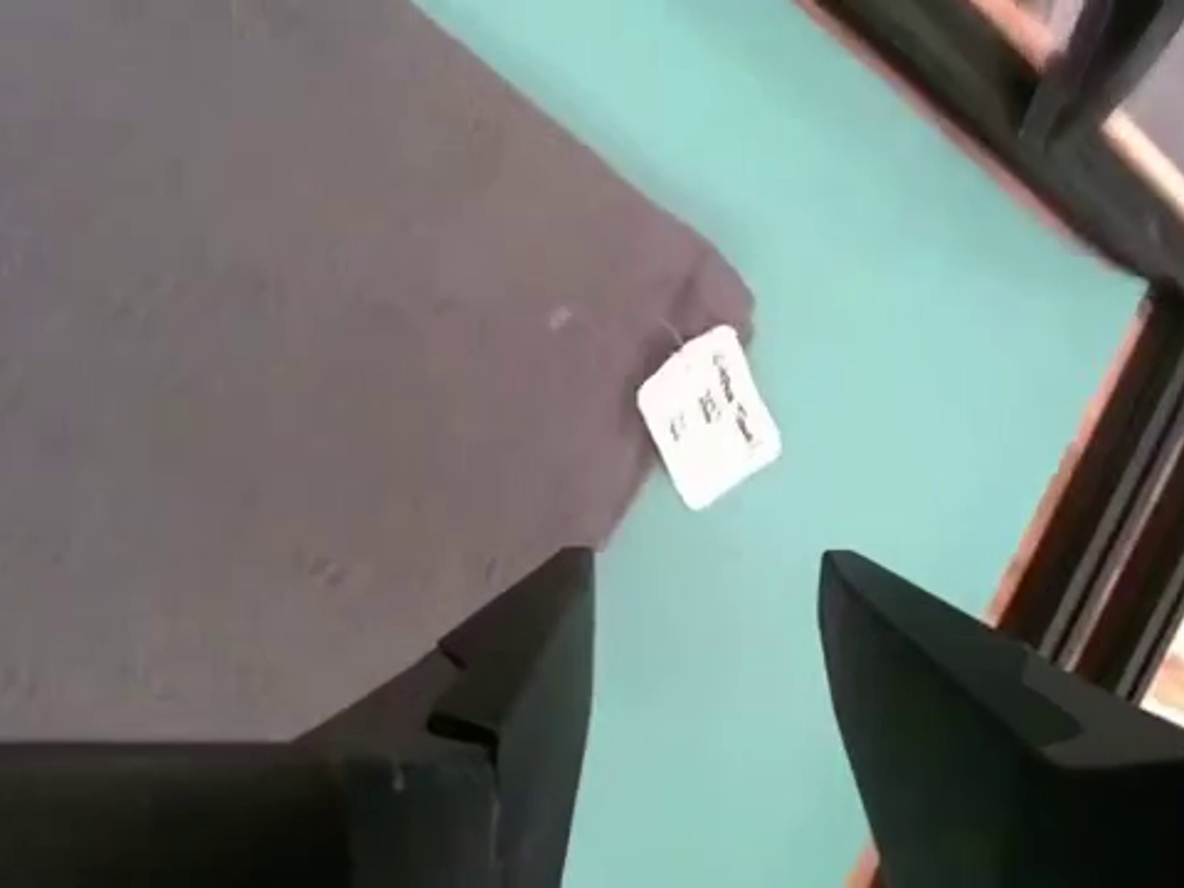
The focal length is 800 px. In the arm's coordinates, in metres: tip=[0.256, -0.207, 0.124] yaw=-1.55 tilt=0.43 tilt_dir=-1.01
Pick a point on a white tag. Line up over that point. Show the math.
White tag: at (704, 418)
Going straight down, the gripper lands at: (509, 455)
Error right in the picture ≈ 0.059 m
Error up in the picture ≈ 0.008 m
Picture right, in the arm's axes = (cos(yaw), sin(yaw)) = (cos(-1.55), sin(-1.55)) = (0.021, -1.000)
Picture up, in the arm's axes = (-sin(yaw), cos(yaw)) = (1.000, 0.021)
Move = error right × picture right + error up × picture up = 0.059 × (0.021, -1.000) + 0.008 × (1.000, 0.021) = (0.009, -0.059) m
Goal = tip + move = (0.256, -0.207) + (0.009, -0.059) = (0.265, -0.266) m
Length of the move = √(0.009² + (-0.059)²) = 0.060 m
Already lined up (within 0.02 m)? 0.060 ≥ 0.02, so no
